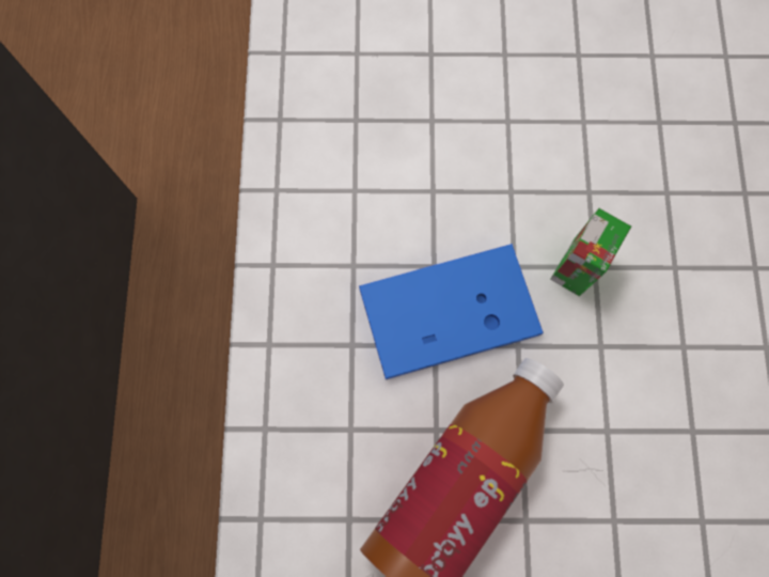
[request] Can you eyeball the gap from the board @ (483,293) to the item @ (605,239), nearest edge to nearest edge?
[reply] 1.9 centimetres.
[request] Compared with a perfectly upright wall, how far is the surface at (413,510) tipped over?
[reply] 52°.
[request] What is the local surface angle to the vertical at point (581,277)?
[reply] 0°.
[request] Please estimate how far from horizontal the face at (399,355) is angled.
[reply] 0°.
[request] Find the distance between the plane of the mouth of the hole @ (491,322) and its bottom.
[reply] 0.7 centimetres.
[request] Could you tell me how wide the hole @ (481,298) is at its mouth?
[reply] 0.7 centimetres.
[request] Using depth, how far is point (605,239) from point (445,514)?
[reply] 19.4 centimetres.
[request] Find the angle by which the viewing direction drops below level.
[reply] 75°.
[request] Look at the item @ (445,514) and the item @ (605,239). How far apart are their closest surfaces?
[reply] 6.6 centimetres.
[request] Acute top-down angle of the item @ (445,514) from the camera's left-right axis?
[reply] 53°.
